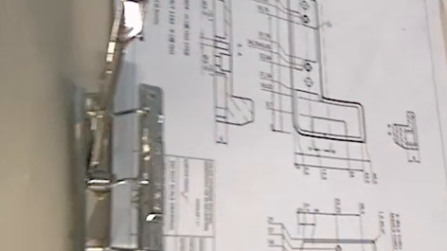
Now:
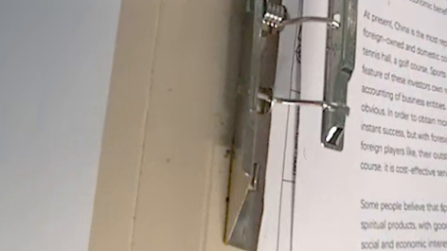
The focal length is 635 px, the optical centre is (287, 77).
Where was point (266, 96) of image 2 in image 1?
[102, 246]
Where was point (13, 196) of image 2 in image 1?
out of view
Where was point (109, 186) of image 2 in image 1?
out of view
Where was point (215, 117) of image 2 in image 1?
out of view
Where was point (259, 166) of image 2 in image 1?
out of view
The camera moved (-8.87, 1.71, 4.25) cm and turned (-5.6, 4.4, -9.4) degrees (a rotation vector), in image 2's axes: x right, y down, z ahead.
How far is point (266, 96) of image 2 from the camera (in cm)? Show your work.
In image 1: (102, 246)
Lens distortion: small, but non-square pixels can throw off triangulation
Depth by eye ~ 19.7 cm
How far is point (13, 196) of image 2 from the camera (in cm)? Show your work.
In image 1: out of view, so can't triangulate
Depth by eye ~ 15.1 cm
